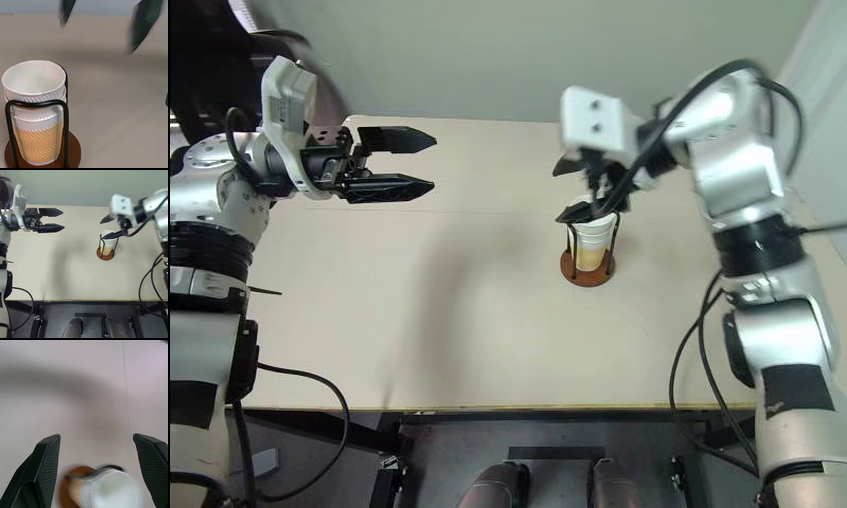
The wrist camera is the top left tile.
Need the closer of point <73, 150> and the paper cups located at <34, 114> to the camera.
the paper cups located at <34, 114>
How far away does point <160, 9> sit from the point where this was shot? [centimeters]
26 cm
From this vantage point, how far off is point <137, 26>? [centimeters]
26 cm
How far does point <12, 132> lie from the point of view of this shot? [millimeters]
321 mm
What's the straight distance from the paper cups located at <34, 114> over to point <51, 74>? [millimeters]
61 mm
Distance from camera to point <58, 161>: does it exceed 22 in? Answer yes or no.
no
